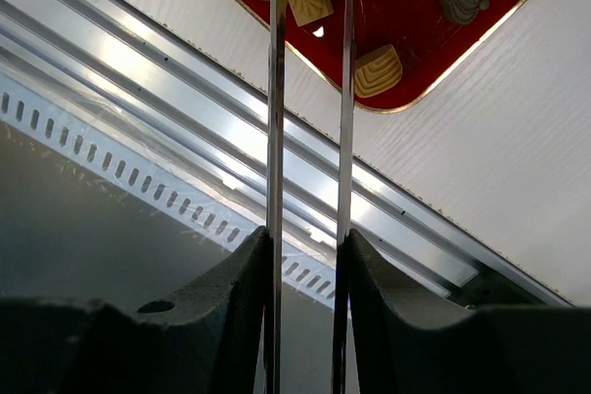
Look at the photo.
the red tray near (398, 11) side-to-side offset from the fingertips ... 4.8 centimeters right
